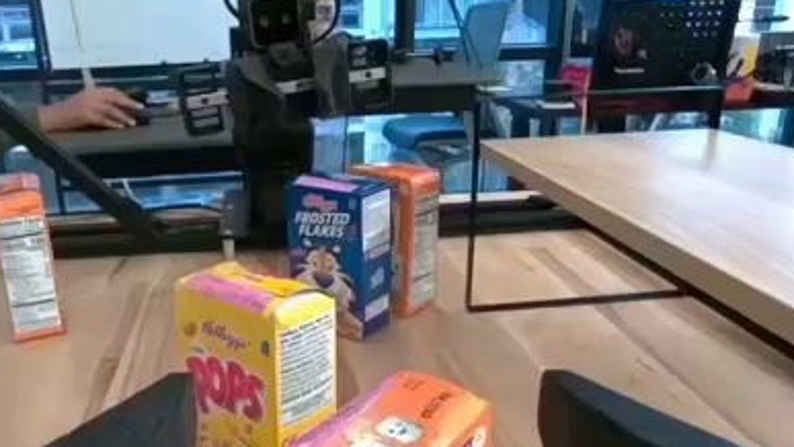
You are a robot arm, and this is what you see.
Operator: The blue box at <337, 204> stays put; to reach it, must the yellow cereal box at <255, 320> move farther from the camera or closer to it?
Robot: farther
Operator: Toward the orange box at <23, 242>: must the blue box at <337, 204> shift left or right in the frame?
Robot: left
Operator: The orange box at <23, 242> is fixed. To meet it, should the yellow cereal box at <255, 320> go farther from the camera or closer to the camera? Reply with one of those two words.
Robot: farther
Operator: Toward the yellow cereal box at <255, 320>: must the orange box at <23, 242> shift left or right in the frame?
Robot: right
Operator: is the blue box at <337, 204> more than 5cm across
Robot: yes
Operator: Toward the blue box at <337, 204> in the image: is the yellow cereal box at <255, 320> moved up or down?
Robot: up
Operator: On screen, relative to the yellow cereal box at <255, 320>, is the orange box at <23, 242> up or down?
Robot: up
